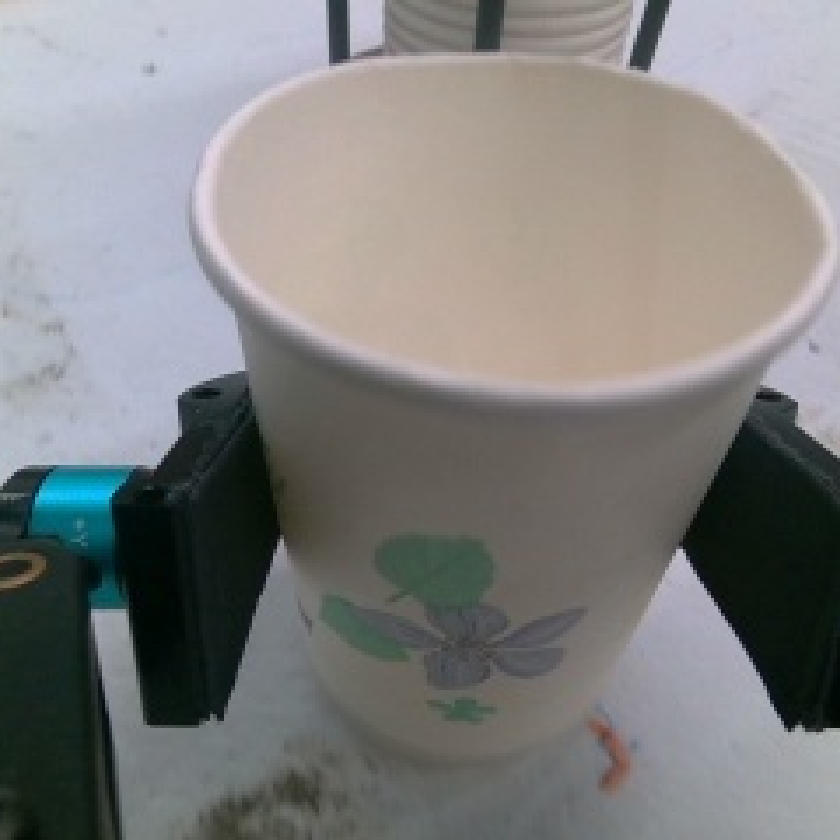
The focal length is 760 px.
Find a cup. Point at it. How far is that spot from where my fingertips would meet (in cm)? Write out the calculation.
Where the fingertips would meet: at (474, 469), depth ≈ 11.4 cm
Cup: at (516, 246), depth ≈ 10.2 cm
Ahead = object depth − fingertip depth = 10.2 − 11.4 = -1.2 cm
Right of the fingertips ≈ 0.5 cm
Down from the fingertips ≈ -3.1 cm
Total distance = √(ahead² + right² + down²) = √((-1.2)² + 0.5² + (-3.1)²) = 3.4 cm
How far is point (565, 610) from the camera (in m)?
0.079
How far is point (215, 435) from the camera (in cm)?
8.3
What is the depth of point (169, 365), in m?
0.176
